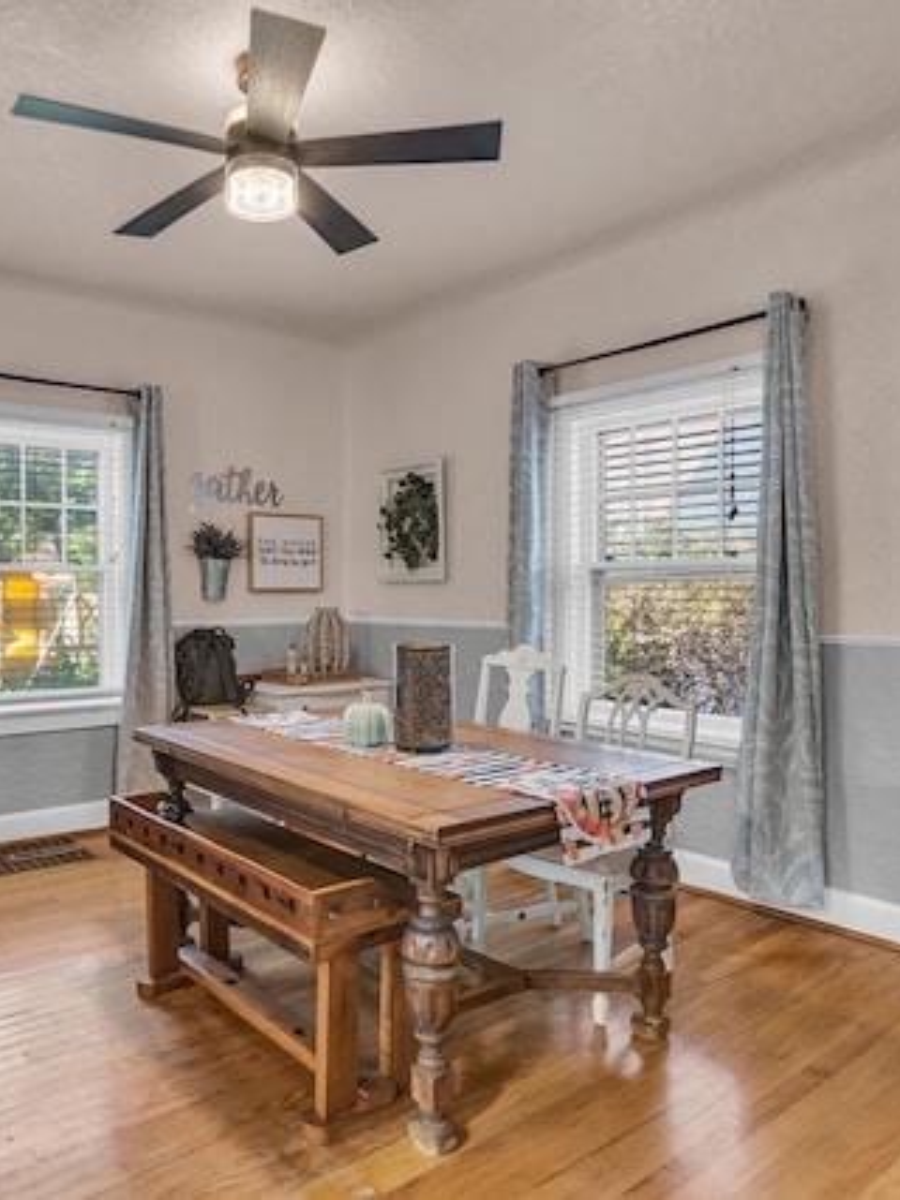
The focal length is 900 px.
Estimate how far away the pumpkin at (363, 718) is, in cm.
251.0
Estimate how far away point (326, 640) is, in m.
5.00
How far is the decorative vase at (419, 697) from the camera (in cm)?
240.8
